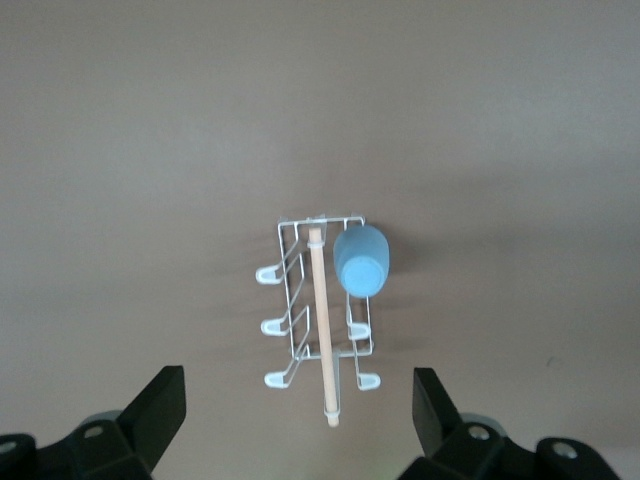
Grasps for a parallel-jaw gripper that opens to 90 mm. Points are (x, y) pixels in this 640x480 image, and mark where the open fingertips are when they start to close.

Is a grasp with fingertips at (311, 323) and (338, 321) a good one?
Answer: Yes

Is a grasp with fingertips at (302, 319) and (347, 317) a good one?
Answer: Yes

